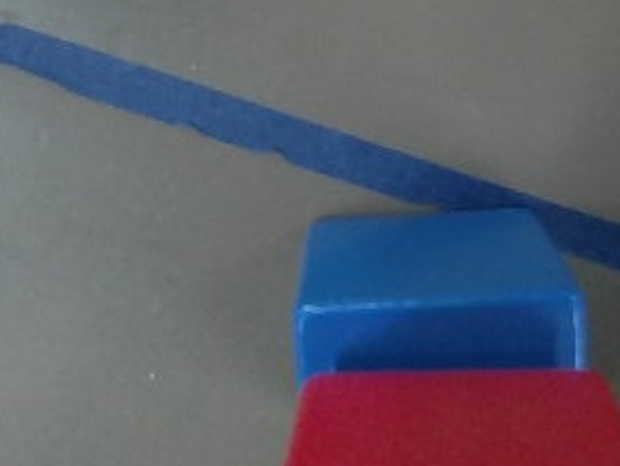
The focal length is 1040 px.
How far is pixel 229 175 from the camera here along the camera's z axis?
217 millimetres

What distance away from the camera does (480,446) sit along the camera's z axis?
14.5 centimetres

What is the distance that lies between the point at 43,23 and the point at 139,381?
7.9cm

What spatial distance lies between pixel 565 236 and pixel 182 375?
8.8 centimetres

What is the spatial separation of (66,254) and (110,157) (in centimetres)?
2.3

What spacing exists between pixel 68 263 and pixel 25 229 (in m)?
0.011

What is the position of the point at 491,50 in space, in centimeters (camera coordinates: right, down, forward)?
(3.7, -3.7, 20.7)

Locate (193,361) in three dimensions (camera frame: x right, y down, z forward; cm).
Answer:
(-2.5, 2.8, 23.0)

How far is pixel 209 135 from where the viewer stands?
0.704 ft

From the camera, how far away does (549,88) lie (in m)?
0.209

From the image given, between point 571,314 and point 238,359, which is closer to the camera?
point 571,314

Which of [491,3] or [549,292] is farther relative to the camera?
[491,3]

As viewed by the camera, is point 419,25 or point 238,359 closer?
point 419,25

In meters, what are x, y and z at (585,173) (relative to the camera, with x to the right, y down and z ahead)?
(0.057, -0.012, 0.214)

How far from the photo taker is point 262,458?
0.236 meters

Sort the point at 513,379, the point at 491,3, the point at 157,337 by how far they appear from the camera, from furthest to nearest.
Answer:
the point at 157,337
the point at 491,3
the point at 513,379

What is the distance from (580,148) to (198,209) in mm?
81

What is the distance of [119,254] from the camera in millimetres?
223

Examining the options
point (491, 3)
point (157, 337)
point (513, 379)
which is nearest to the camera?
point (513, 379)

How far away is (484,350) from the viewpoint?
0.175m

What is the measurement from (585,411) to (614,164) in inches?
2.96

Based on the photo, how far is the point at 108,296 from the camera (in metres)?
0.226

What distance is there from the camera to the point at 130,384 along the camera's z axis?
0.762 feet
